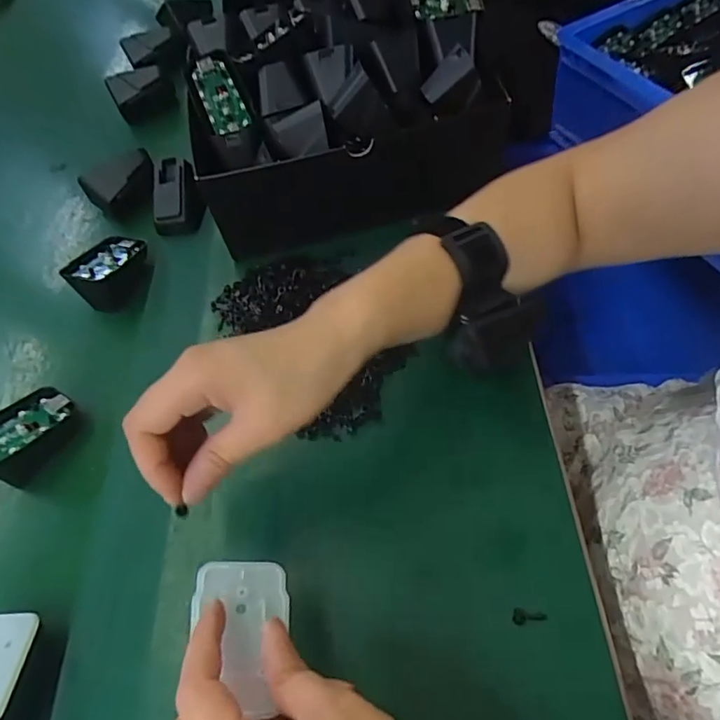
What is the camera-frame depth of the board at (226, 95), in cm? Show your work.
Edge pixels: (200, 59), (237, 133)
Physical size parallel to the image plane ≈ 7.0 cm
Size in the image = √((237 - 200)² + (133 - 59)²) = 83 px
Focal length ≈ 540 px
Distance = focal length · physical size / size in the image = 540 · 7.0 / 83 = 45.5 cm
